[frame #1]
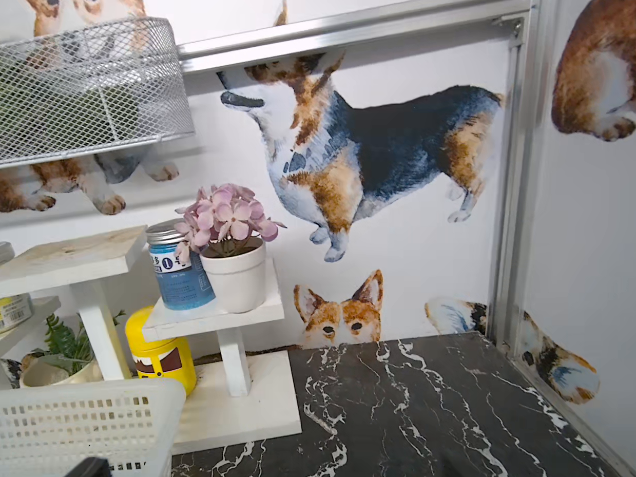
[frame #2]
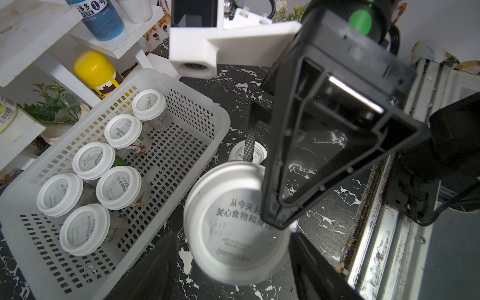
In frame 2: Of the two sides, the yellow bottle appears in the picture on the left.
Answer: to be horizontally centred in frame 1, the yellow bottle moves right.
